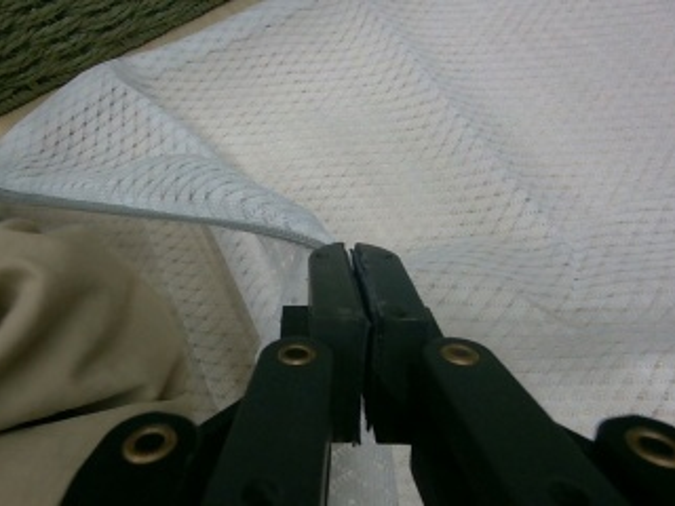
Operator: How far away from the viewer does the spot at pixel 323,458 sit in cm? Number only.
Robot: 5.4
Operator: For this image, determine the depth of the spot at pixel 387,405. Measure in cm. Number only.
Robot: 8.3
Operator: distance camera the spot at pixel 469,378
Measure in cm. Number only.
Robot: 6.9
